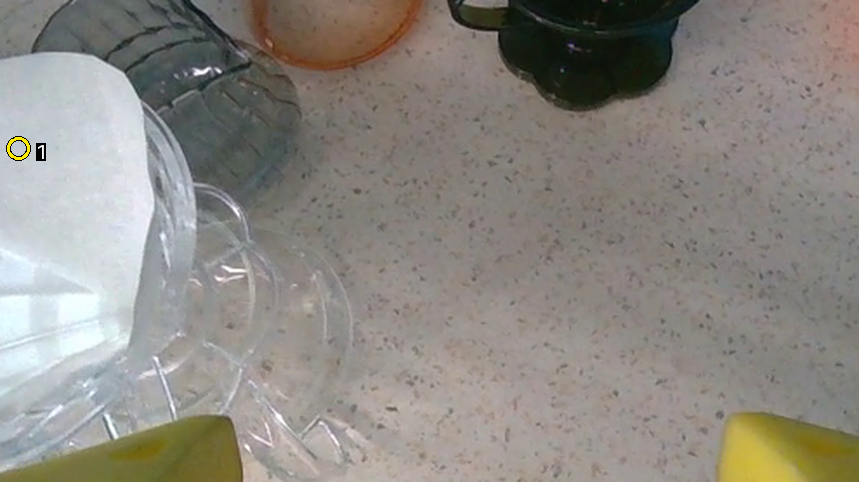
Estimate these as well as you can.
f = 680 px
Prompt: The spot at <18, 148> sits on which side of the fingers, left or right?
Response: Left

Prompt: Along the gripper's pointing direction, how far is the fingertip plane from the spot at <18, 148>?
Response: 9.7 centimeters

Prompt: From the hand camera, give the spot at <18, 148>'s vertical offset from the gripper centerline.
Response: 0.5 centimeters up

